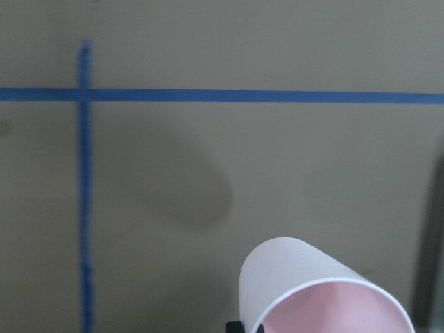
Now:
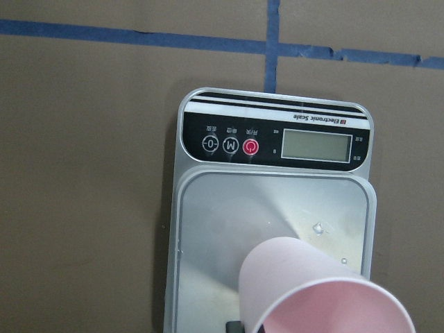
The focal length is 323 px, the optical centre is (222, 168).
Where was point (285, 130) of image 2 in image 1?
out of view
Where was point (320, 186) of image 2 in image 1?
out of view
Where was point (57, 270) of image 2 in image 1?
hidden
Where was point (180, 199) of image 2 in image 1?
out of view
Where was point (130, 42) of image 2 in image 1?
[394, 104]
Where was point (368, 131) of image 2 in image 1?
out of view
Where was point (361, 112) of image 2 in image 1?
out of view
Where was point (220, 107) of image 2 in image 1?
out of view
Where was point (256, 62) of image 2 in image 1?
out of view
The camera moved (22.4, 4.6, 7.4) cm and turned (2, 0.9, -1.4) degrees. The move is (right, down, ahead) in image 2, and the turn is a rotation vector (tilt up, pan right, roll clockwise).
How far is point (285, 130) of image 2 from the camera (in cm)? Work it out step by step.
Match in image 1: out of view, so can't triangulate
Depth by eye ≈ 23.5 cm
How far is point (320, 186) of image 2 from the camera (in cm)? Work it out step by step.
Match in image 1: out of view, so can't triangulate
Depth by eye ≈ 22.8 cm
